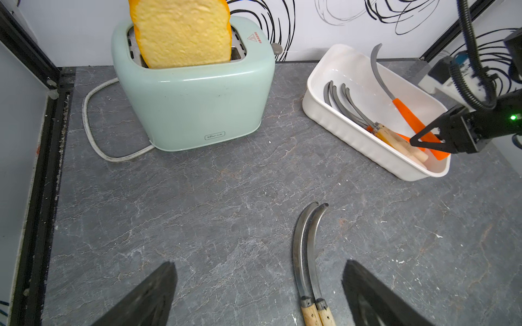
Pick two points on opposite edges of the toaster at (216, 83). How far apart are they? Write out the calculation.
Physical span: about 20.5 cm
Edge pixels: (121, 86), (271, 82)
Apparent span = sqrt((271 - 121)^2 + (86 - 82)^2) = 150 px
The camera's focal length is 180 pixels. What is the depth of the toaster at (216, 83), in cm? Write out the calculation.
Depth = focal length * physical span / apparent span = 180 * 20.5 / 150 = 24.6 cm
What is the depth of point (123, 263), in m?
0.27
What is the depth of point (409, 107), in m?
0.52
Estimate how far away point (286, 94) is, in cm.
48.4
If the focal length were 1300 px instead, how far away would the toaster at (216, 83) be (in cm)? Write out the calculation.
Depth = focal length * physical span / apparent span = 1300 * 20.5 / 150 = 177.7 cm
